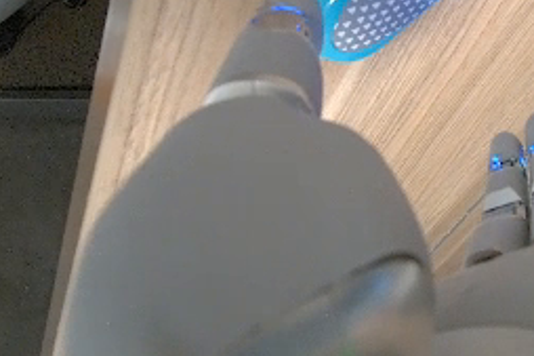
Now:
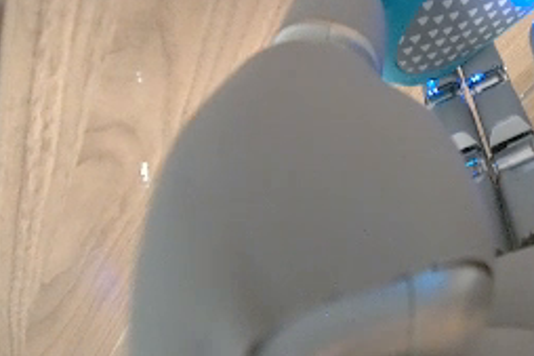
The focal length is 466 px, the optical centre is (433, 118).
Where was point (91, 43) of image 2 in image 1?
[168, 131]
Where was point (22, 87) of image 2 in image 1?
[114, 169]
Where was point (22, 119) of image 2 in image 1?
[111, 194]
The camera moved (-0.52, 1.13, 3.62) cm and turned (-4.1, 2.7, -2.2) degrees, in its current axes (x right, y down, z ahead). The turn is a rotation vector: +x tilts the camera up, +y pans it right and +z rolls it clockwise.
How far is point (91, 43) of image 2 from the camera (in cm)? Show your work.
Same point in image 1: (168, 131)
Lens distortion: small, but non-square pixels can throw off triangulation
Depth ≈ 17.5 cm
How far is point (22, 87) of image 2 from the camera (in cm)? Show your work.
Same point in image 1: (114, 169)
Lens distortion: small
With the camera's turn undone = (114, 169) rotated by (4.1, -2.7, 2.2) degrees = (81, 124)
Disparity in x = 81 - 22 = 59 px
Pixels from centre = 81 - 433 = -352 px
Depth = (focal length · move right - pixels from centre · move ahead) / disparity = (466 · (-0.52) - (-352) · 3.62) / 59 = (-242.32 - (-1274.24)) / 59 = 1031.92 / 59 = 17.5 cm
